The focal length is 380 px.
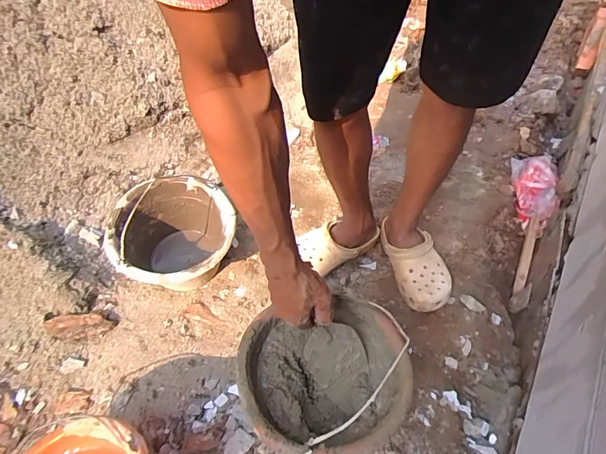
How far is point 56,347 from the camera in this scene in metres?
0.748

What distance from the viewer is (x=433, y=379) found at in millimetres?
698

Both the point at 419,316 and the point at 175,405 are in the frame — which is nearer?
the point at 175,405

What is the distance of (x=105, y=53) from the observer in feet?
3.008

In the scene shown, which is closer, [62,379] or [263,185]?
[263,185]

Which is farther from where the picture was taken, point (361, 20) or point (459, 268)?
point (459, 268)

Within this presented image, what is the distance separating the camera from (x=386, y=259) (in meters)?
0.885

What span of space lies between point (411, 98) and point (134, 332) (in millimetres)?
1056

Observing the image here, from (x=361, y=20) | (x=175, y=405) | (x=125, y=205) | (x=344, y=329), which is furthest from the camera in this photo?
(x=125, y=205)

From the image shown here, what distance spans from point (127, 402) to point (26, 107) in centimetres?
70.1

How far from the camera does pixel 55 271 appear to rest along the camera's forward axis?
78.2 centimetres

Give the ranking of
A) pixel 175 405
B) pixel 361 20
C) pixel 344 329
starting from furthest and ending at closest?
1. pixel 175 405
2. pixel 344 329
3. pixel 361 20

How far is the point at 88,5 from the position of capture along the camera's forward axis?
2.928 feet

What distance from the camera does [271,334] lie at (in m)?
0.615

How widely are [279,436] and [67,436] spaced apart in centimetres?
31.2

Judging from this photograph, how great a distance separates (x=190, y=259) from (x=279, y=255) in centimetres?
47.8

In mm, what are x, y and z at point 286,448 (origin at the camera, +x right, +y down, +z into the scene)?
(-21, 280, 485)

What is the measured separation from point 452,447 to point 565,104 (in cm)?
127.7

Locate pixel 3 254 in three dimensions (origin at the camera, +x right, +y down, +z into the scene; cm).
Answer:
(-60.6, 5.7, 77.7)

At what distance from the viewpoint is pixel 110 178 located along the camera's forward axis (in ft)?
3.123

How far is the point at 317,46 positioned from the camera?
52.6 centimetres

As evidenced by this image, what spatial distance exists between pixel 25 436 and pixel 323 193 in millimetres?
809

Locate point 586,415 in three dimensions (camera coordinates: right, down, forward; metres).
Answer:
(0.308, 0.206, 0.418)
